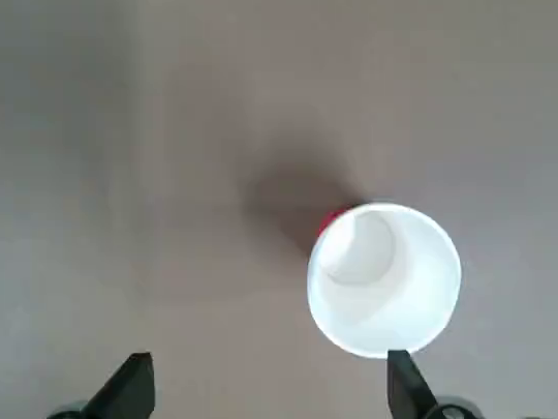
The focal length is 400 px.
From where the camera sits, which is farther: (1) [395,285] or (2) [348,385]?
(2) [348,385]

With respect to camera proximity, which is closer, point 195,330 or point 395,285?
point 395,285

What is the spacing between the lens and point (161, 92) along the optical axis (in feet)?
0.858

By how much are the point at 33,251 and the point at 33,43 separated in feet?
0.442

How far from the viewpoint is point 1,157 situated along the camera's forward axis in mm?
268

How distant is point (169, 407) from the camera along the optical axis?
285 millimetres

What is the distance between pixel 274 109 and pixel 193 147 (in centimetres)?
5.8

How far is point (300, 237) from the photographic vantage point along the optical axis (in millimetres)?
271

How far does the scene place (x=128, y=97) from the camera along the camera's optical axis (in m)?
0.262

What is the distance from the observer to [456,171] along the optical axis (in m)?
0.264

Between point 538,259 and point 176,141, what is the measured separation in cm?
26.1

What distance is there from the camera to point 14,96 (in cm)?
26.3

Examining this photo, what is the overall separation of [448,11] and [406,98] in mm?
61

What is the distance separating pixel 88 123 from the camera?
26.5cm

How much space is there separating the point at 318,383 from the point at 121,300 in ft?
0.491

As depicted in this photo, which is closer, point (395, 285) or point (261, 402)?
point (395, 285)

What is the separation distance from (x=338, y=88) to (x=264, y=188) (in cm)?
8.1

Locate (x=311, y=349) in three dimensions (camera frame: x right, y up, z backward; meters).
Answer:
(0.023, -0.098, -0.279)

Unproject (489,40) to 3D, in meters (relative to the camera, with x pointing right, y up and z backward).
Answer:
(0.137, 0.110, -0.254)

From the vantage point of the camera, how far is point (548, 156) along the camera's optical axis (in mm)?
262

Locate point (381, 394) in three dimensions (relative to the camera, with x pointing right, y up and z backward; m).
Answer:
(0.074, -0.133, -0.282)
